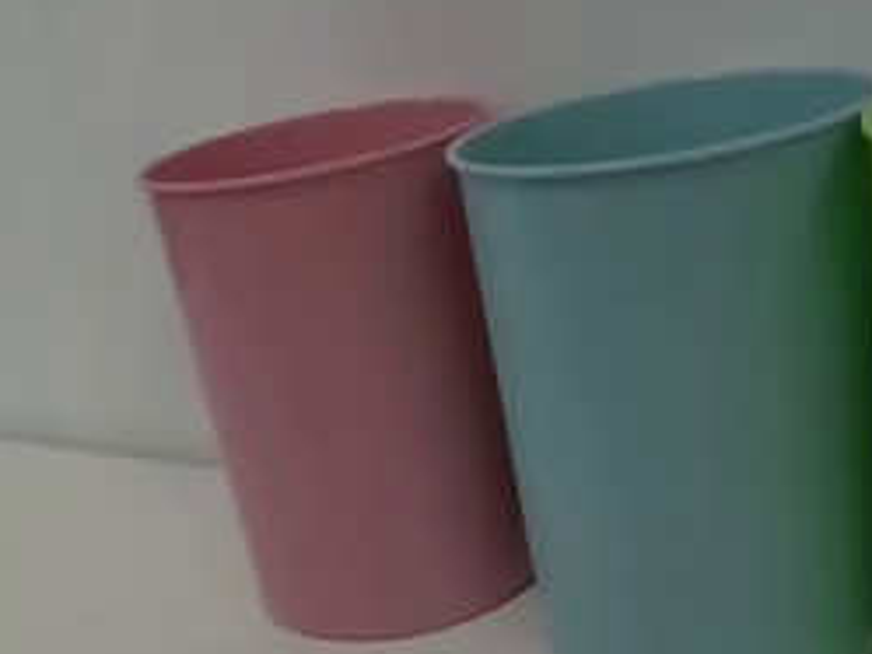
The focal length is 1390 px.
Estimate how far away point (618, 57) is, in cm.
61.6
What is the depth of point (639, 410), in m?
0.497
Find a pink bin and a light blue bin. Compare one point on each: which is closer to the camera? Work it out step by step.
Pink bin: at (334, 316), depth: about 58.0 cm
Light blue bin: at (691, 354), depth: about 48.1 cm
Depths: 48.1 < 58.0
Answer: light blue bin
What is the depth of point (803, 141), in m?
0.452
